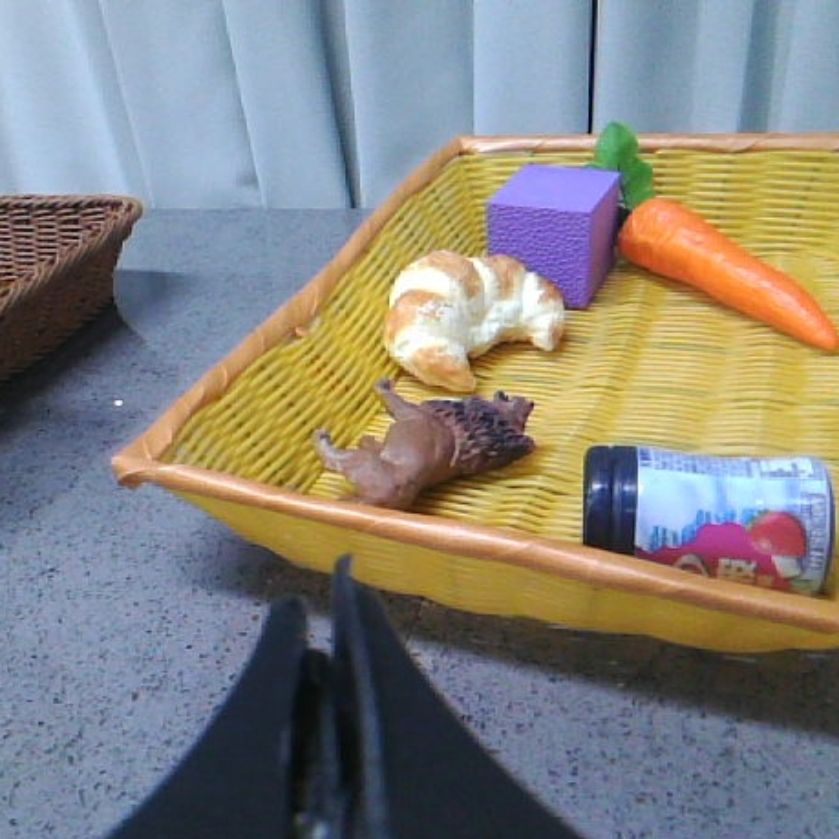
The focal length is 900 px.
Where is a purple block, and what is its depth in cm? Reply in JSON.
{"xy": [554, 229], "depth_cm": 49.9}
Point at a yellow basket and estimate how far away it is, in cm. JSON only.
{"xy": [280, 492], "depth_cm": 31.2}
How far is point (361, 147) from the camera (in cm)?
74.1
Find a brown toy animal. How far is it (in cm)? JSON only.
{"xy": [428, 443], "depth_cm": 38.0}
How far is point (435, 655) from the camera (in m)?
0.330
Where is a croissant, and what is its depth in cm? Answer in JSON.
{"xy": [463, 315], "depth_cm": 47.0}
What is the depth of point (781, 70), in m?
0.630
